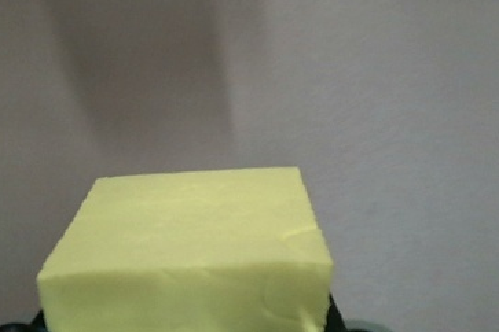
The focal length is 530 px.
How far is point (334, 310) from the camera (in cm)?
12.9
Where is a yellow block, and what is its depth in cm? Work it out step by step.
Position in the image: (183, 284)
Opposite edges: (41, 298), (327, 298)
Apparent span = 327 - 41 = 286 px
Real span ≈ 6.1 cm
Distance = focal length * real span / apparent span = 530 * 6.1 / 286 = 11.3 cm
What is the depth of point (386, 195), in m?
0.27
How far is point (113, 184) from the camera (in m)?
0.16
